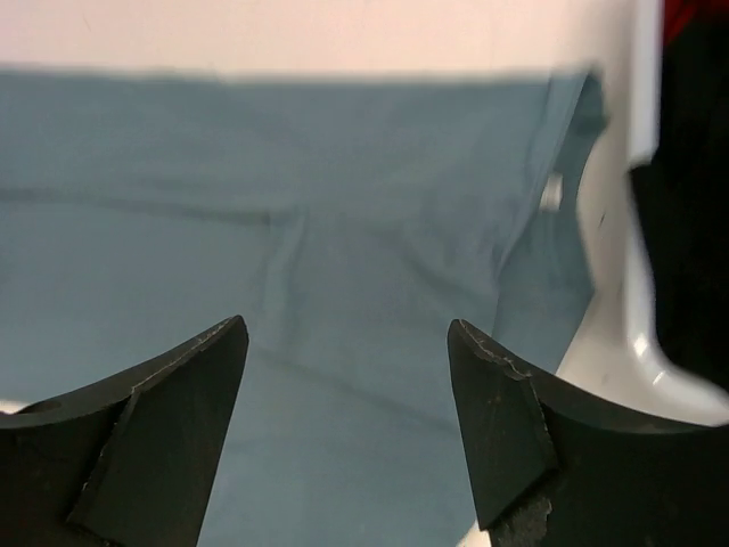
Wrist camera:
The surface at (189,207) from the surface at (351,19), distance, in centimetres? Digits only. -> 25.9
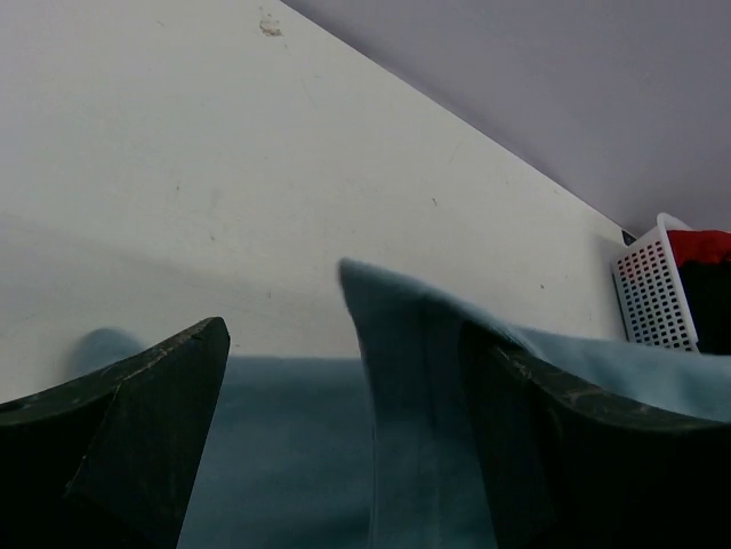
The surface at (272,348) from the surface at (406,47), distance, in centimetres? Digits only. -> 42.0
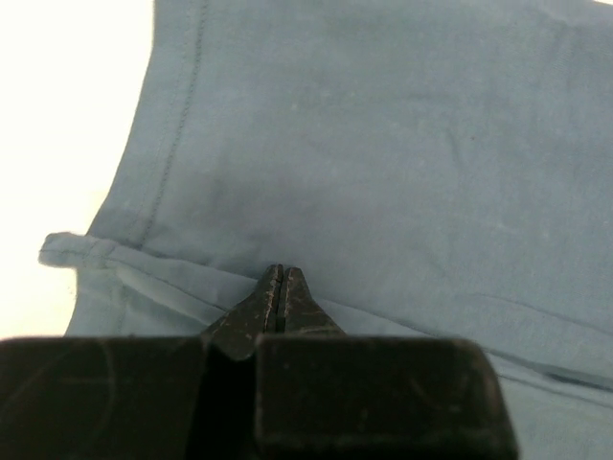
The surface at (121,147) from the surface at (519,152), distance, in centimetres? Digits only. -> 17.0
